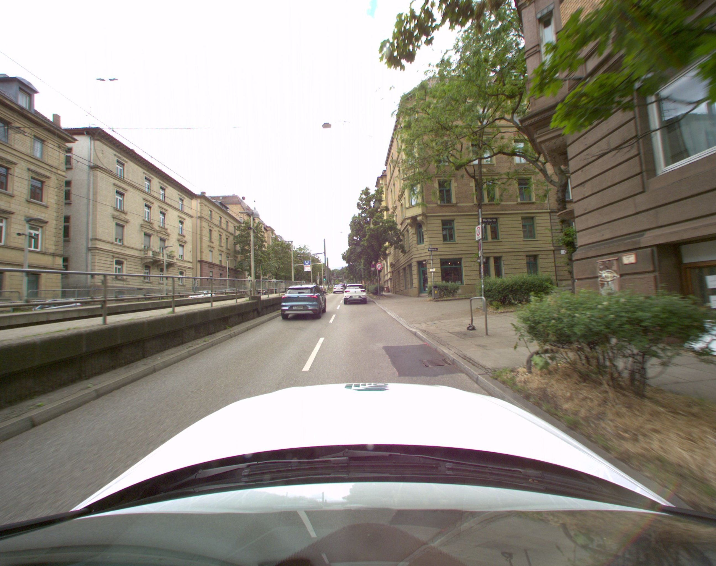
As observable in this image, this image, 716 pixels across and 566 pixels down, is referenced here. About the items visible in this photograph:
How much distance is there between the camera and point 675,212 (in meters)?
4.66

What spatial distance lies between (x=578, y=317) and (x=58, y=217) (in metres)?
32.5

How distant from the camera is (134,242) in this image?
28.7 metres

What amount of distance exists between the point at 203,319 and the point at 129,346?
7.69 ft

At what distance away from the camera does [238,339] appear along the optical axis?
7.80 m

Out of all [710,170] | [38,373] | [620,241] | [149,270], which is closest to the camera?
[38,373]

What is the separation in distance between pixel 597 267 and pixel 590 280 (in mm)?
358

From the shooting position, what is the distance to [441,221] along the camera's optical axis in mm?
23161

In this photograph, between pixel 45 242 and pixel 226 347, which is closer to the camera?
pixel 226 347

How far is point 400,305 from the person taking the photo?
17219mm

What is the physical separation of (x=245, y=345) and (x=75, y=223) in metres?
29.6

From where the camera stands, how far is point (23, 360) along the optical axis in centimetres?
329

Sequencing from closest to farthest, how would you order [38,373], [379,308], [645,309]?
[645,309] → [38,373] → [379,308]

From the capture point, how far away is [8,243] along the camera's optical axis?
59.5ft

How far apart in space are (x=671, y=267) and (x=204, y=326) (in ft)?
34.5

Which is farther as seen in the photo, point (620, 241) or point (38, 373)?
point (620, 241)

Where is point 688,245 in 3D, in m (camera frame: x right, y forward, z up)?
(5.83, 4.80, 0.63)

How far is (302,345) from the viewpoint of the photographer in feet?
22.6

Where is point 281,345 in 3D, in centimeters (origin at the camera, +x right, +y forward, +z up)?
(-210, 694, -163)

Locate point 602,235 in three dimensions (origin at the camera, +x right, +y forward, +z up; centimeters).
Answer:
(540, 605, 103)

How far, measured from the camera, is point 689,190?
4.47 meters

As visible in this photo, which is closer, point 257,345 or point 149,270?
point 257,345

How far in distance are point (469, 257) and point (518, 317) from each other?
792 inches
